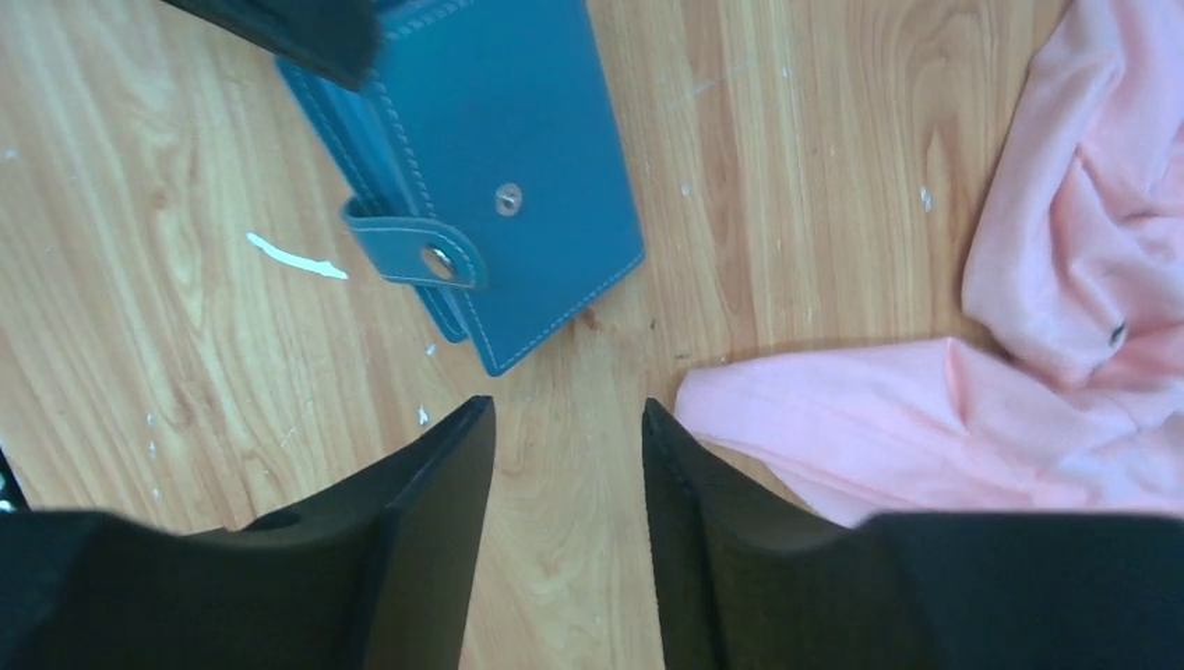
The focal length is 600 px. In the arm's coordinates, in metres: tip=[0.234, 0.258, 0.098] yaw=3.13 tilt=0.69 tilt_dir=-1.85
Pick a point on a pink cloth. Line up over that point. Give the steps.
Pink cloth: at (906, 426)
Going straight down, the gripper lands at: (526, 340)
Error right in the picture: about 0.160 m
Error up in the picture: about -0.042 m
Picture right, in the arm's axes = (cos(yaw), sin(yaw)) = (cos(3.13), sin(3.13)) = (-1.000, 0.012)
Picture up, in the arm's axes = (-sin(yaw), cos(yaw)) = (-0.012, -1.000)
Move = error right * picture right + error up * picture up = 0.160 * (-1.000, 0.012) + (-0.042) * (-0.012, -1.000) = (-0.159, 0.044) m
New position = tip + move = (0.234, 0.258) + (-0.159, 0.044) = (0.075, 0.302) m
Distance to move = sqrt((-0.159)^2 + 0.044^2) = 0.165 m
Already lined up (within 0.02 m)? 0.165 >= 0.02, so no
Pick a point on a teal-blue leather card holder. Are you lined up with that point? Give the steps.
Teal-blue leather card holder: at (499, 166)
Going straight down, the gripper lands at: (526, 340)
Error right in the picture: about -0.013 m
Error up in the picture: about 0.060 m
Picture right, in the arm's axes = (cos(yaw), sin(yaw)) = (cos(3.13), sin(3.13)) = (-1.000, 0.012)
Picture up, in the arm's axes = (-sin(yaw), cos(yaw)) = (-0.012, -1.000)
Move = error right * picture right + error up * picture up = -0.013 * (-1.000, 0.012) + 0.060 * (-0.012, -1.000) = (0.012, -0.060) m
New position = tip + move = (0.234, 0.258) + (0.012, -0.060) = (0.246, 0.198) m
Distance to move = sqrt(0.012^2 + (-0.060)^2) = 0.061 m
Lined up (within 0.02 m)? 0.061 >= 0.02, so no
